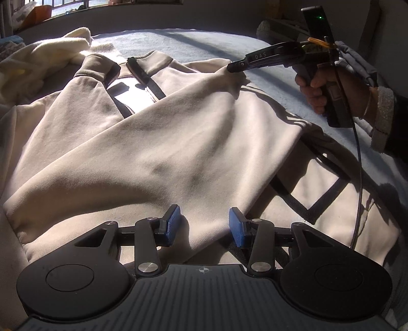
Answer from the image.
**Question:** Looking at this photo, what's the depth of the beige zip-up jacket at column 158, row 142?
**Answer:** approximately 0.199 m

**Question:** Looking at this photo, what's the depth of point column 252, row 227?
**Answer:** approximately 0.105 m

**Question:** Looking at this photo, what's the depth of the grey-blue bed cover at column 204, row 43?
**Answer:** approximately 0.565 m

**Question:** Looking at this photo, what's the depth of point column 130, row 100?
**Answer:** approximately 0.257 m

**Question:** Looking at this photo, what's the depth of point column 201, row 208?
**Answer:** approximately 0.164 m

**Question:** Looking at this photo, what's the depth of point column 316, row 222?
**Answer:** approximately 0.175 m

